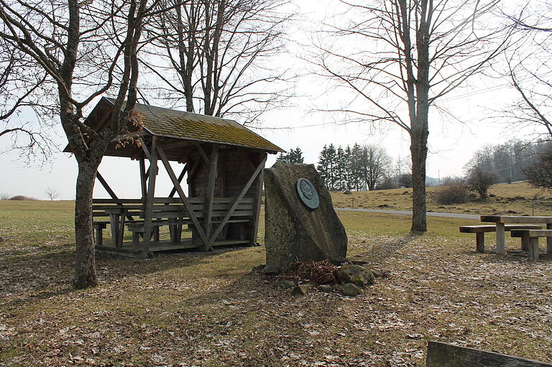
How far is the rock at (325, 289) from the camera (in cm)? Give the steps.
Opposite edges: (317, 288), (333, 288)
Actual size ≈ 28.9 cm
Apparent size = 333 - 317 = 16 px
Focal length ≈ 390 px
Distance from the camera = focal length * actual size / apparent size = 390 * 28.9 / 16 = 704.4 cm
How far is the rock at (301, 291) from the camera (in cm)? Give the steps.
Opposite edges: (292, 290), (311, 289)
Actual size ≈ 32.4 cm
Apparent size = sqrt((311 - 292)^2 + (290 - 289)^2) = 19 px
Distance from the camera = focal length * actual size / apparent size = 390 * 32.4 / 19 = 665.1 cm
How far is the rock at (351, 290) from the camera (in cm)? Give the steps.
Opposite edges: (341, 290), (360, 290)
Actual size ≈ 33.9 cm
Apparent size = 360 - 341 = 19 px
Distance from the camera = focal length * actual size / apparent size = 390 * 33.9 / 19 = 695.8 cm
